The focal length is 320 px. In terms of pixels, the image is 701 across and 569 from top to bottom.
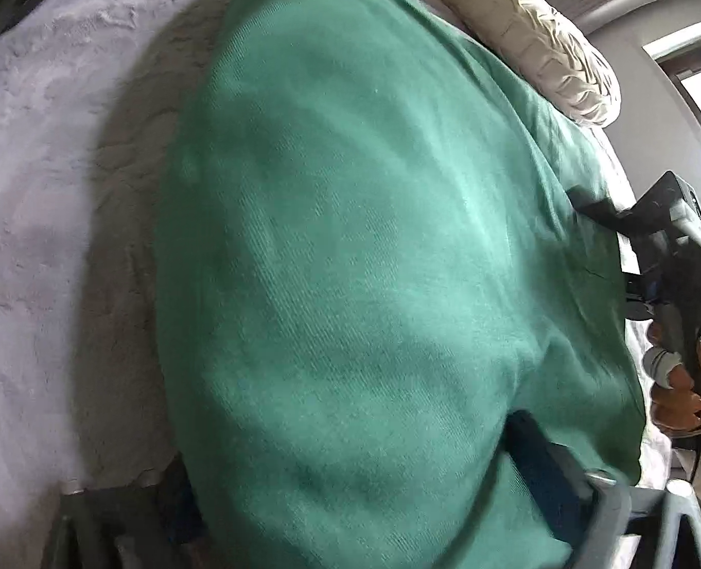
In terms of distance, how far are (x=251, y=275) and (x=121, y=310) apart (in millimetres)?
49

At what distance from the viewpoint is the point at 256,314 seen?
5.9cm

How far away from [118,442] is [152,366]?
25mm

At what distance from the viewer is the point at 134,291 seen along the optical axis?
0.08 meters

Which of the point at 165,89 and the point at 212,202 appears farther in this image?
the point at 165,89

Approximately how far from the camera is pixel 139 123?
8.9 centimetres

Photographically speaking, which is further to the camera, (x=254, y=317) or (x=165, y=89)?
(x=165, y=89)

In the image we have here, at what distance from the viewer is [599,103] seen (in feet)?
0.97

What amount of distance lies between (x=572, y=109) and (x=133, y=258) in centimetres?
51.5

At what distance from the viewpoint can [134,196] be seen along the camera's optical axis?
8.3 centimetres

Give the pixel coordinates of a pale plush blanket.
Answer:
[39,201]

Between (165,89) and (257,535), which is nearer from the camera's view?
(257,535)

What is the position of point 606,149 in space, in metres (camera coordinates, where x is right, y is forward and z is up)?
(0.451, 0.401, 0.266)

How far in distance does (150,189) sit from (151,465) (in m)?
0.08

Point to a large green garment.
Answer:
[353,278]

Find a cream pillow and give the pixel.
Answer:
(538, 41)

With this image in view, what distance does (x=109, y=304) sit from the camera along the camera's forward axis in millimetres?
72

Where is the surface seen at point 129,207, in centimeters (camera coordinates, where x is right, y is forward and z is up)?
(-7.0, 8.1, 2.6)

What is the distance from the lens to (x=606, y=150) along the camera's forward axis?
0.40 m

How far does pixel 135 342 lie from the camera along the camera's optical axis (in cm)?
7.3
